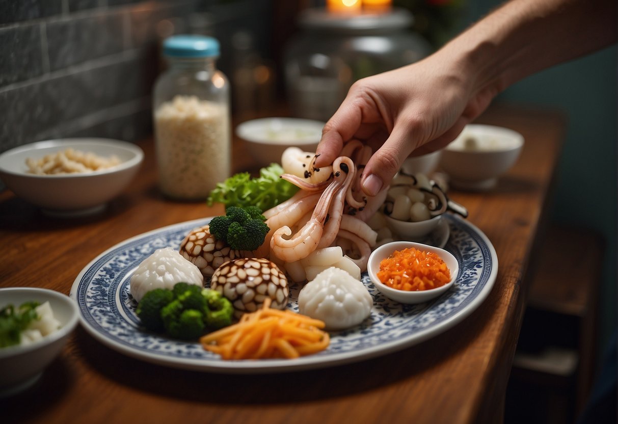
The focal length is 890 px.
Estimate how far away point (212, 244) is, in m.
0.767
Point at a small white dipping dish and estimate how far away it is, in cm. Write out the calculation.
Location: (404, 293)
Endpoints: (367, 269), (457, 276)
Apparent size = √((457 − 367)² + (276 − 269)²) = 90 px
Real size ≈ 7.5 cm
Depth = focal length × real size / apparent size = 890 × 7.5 / 90 = 74.2 cm
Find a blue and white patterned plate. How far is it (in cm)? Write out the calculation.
Location: (342, 348)
Endpoints: (80, 314), (484, 298)
Apparent size = √((484 − 80)² + (314 − 298)²) = 404 px
Real size ≈ 31.5 cm
Depth = focal length × real size / apparent size = 890 × 31.5 / 404 = 69.4 cm
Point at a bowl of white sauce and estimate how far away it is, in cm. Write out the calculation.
Location: (278, 136)
Endpoints: (240, 138), (321, 132)
Apparent size = √((321 − 240)² + (138 − 132)²) = 81 px
Real size ≈ 10.4 cm
Depth = focal length × real size / apparent size = 890 × 10.4 / 81 = 114.3 cm
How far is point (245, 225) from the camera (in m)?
0.757
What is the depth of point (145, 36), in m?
1.191
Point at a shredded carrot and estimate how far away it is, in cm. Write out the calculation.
Location: (269, 336)
Endpoints: (199, 340), (325, 332)
Apparent size = √((325 − 199)² + (340 − 332)²) = 126 px
Real size ≈ 9.2 cm
Depth = focal length × real size / apparent size = 890 × 9.2 / 126 = 65.0 cm
